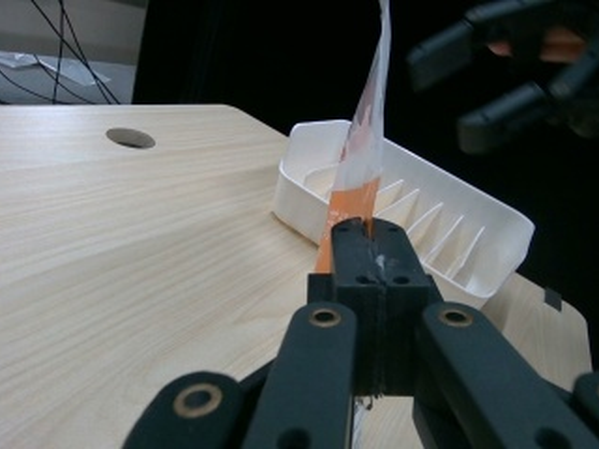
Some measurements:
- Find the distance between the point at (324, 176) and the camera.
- around 0.395 meters
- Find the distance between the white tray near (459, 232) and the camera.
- around 0.415 meters
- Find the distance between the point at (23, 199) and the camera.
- around 0.316 meters
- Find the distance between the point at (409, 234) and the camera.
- around 0.388 meters
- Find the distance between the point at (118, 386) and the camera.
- around 0.216 meters
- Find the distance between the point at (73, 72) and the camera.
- around 1.515 meters
